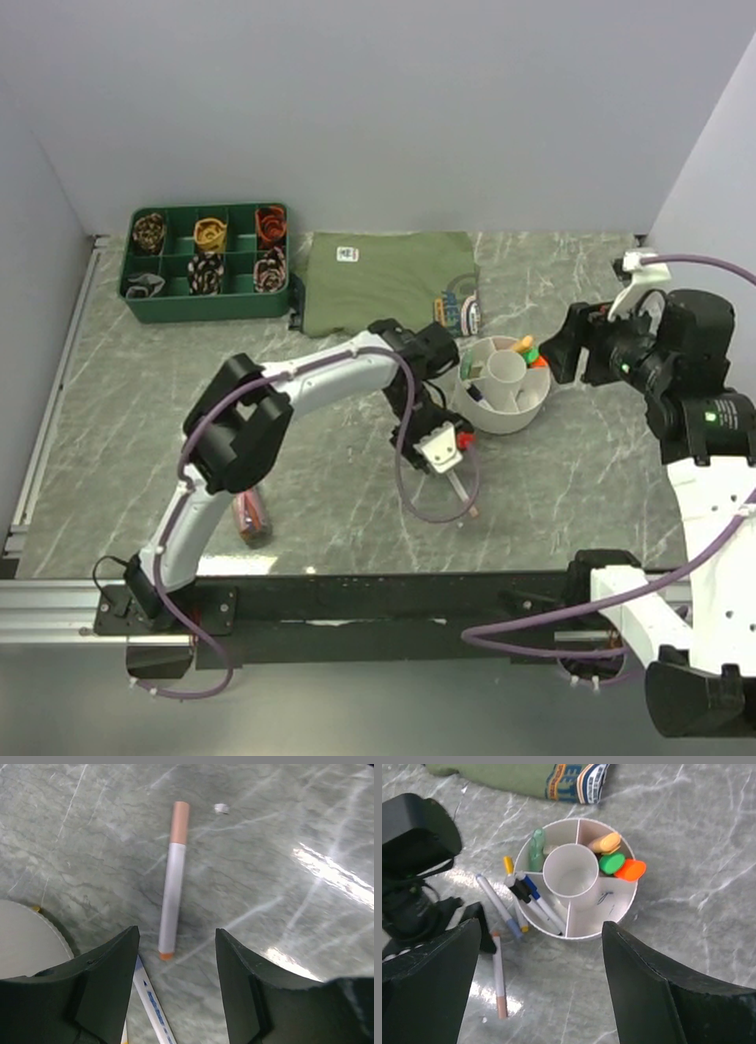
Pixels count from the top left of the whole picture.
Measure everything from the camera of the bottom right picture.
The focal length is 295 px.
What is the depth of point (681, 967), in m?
0.088
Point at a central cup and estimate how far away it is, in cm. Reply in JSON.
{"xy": [570, 871], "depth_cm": 41.8}
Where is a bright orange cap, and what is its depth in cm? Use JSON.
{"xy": [632, 869], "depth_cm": 31.1}
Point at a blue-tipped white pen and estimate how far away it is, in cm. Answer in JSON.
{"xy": [498, 905], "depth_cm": 45.2}
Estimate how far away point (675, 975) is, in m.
0.079
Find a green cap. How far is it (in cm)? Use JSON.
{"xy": [610, 864], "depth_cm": 31.4}
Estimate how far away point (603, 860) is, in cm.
32.7
